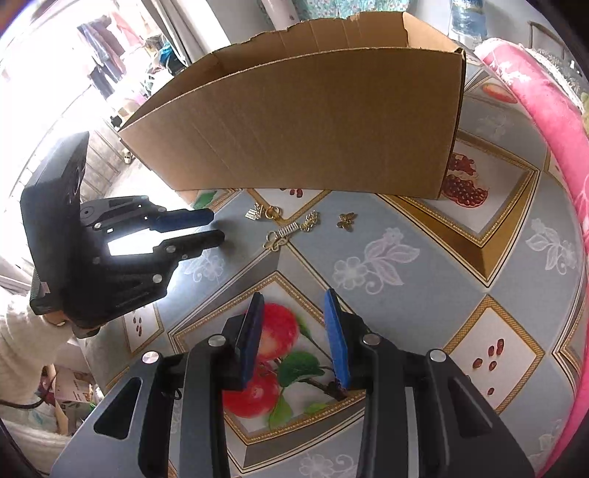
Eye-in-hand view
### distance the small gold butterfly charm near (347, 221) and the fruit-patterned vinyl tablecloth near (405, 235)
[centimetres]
4.7 cm

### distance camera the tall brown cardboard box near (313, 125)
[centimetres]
12.3 cm

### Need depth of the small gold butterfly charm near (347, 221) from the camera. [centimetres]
17.6 cm

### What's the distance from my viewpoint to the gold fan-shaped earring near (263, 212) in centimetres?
20.7 cm

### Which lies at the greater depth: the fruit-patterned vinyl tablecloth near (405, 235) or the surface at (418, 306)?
the fruit-patterned vinyl tablecloth near (405, 235)

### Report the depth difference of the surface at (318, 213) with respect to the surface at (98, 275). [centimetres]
8.9 cm

